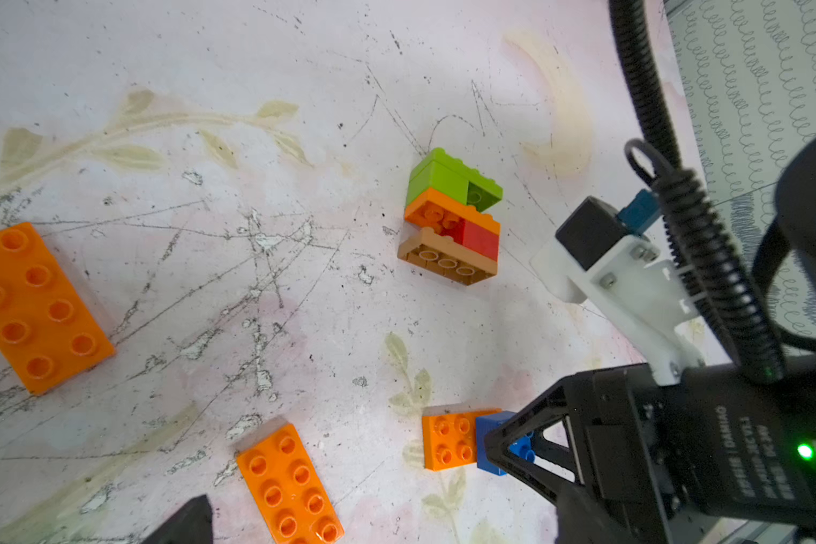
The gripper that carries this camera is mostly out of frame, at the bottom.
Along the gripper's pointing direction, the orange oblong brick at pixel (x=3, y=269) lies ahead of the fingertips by 8.0 cm.
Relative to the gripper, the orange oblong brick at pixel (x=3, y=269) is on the left.
